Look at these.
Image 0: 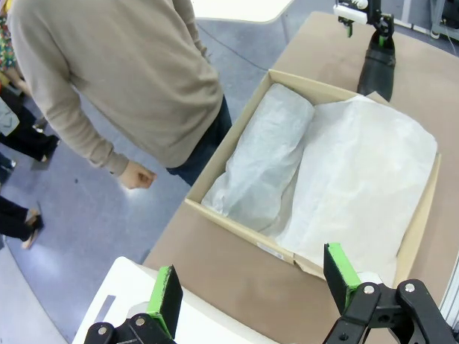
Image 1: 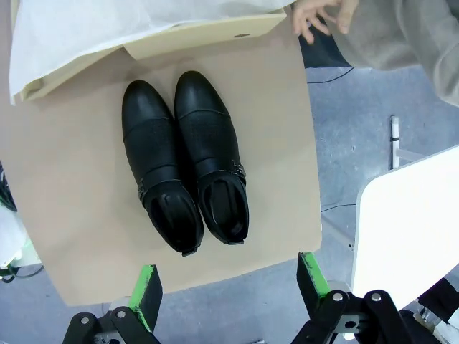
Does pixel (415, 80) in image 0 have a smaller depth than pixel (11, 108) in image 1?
no

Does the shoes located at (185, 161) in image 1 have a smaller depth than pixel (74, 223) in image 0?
yes

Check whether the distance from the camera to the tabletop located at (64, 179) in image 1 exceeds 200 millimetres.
yes

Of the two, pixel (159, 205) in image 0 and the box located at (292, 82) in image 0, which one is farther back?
pixel (159, 205) in image 0

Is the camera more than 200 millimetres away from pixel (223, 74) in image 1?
yes

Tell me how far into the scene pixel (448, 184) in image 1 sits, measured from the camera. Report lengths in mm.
591 millimetres

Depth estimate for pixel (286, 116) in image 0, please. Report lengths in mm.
495 millimetres

